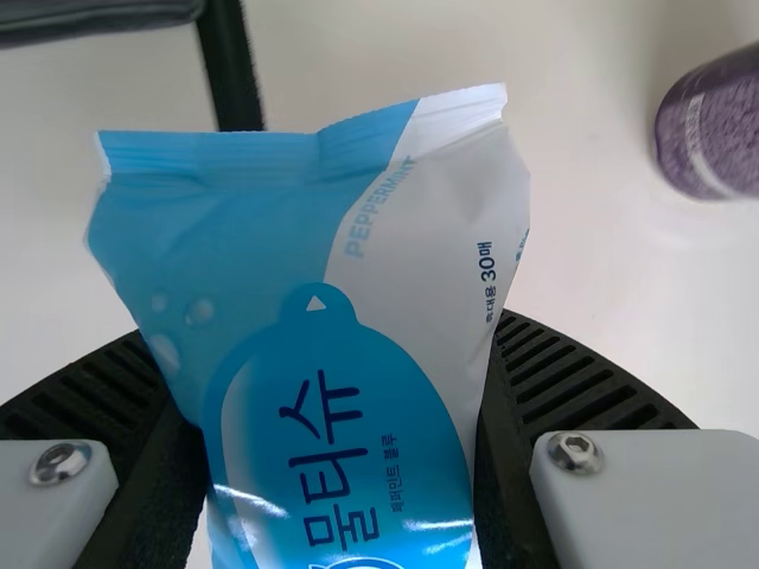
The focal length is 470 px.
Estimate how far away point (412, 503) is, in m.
0.079
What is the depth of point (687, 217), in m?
0.203
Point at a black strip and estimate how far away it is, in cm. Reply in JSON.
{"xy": [228, 58], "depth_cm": 17.9}
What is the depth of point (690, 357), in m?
0.211
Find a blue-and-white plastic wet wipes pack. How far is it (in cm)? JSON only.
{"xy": [249, 272], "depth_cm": 7.4}
